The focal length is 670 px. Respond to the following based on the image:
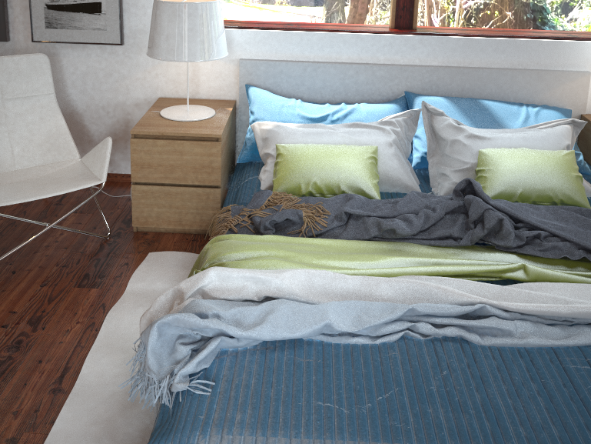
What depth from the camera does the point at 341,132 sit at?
3.14 metres

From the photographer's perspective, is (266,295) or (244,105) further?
(244,105)

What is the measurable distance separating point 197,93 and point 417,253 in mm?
1744

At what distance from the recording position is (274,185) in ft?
9.67

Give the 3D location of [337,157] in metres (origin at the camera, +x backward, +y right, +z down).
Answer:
(-2.96, 0.18, -0.28)

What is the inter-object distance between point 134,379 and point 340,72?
2.02 meters

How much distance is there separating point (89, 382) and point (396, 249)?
43.6 inches

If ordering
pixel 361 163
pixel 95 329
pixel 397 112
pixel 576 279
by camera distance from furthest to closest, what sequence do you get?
pixel 397 112, pixel 361 163, pixel 95 329, pixel 576 279

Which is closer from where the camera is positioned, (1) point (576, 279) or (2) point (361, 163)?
(1) point (576, 279)

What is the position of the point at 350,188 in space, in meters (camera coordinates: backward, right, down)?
(-2.91, 0.24, -0.14)

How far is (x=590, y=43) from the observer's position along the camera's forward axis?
11.4 ft

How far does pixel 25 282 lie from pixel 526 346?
76.9 inches

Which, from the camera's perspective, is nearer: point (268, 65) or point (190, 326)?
point (190, 326)

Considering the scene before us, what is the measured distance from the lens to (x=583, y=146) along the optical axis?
3.59 meters

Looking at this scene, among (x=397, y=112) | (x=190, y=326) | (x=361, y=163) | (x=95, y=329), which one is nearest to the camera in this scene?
(x=190, y=326)

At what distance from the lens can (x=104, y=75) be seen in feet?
11.9

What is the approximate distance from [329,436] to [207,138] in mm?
1702

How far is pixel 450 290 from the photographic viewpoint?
216cm

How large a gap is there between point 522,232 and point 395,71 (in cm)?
140

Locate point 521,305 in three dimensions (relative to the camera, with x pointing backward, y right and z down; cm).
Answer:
(-212, 67, 24)

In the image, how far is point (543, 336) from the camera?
2.11 m

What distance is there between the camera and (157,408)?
2058 mm

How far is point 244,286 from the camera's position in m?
2.17
